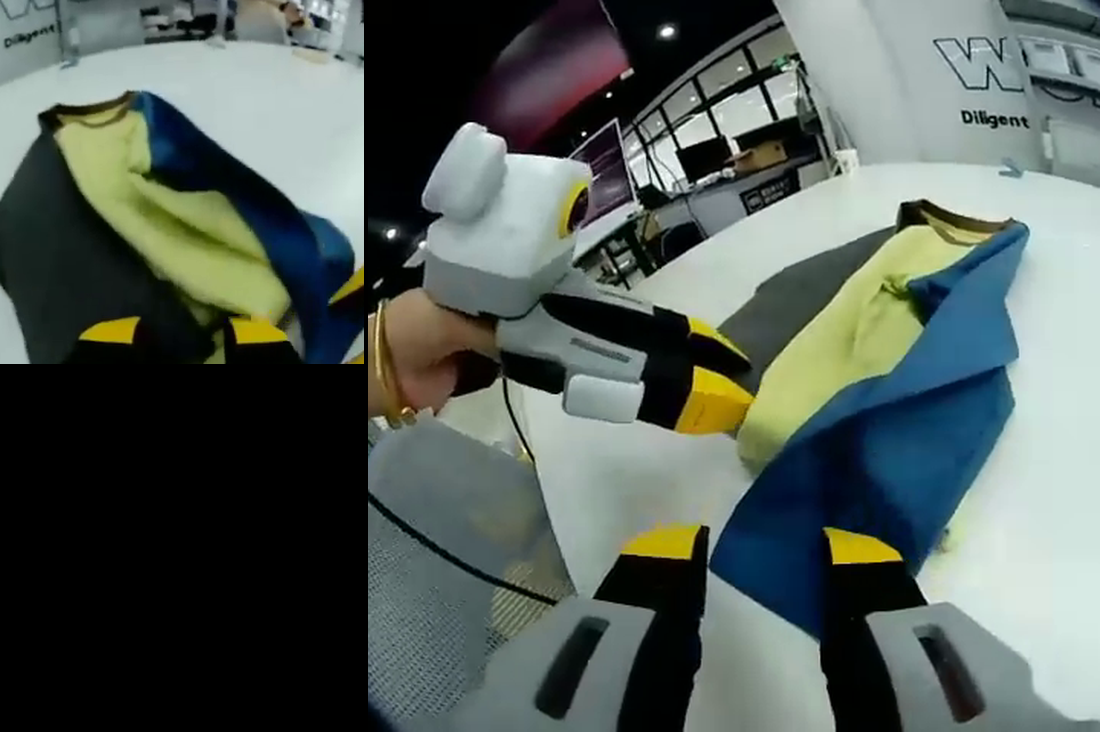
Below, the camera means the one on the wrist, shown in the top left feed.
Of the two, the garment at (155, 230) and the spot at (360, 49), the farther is the spot at (360, 49).
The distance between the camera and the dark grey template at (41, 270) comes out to 6 inches.
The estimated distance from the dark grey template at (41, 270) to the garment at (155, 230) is 4 inches.
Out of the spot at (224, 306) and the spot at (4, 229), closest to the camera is the spot at (224, 306).
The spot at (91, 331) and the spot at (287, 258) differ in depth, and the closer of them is the spot at (91, 331).
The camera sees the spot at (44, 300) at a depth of 5 inches.
